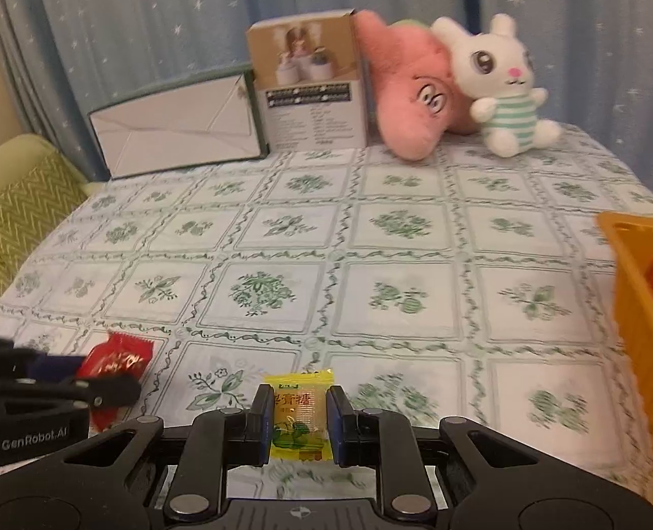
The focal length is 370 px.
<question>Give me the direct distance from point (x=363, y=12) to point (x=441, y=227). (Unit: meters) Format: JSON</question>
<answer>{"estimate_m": 0.302}</answer>
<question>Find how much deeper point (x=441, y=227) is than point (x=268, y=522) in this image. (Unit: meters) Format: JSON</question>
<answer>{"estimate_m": 0.268}</answer>
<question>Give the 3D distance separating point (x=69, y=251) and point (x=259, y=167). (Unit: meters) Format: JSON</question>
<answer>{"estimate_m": 0.260}</answer>
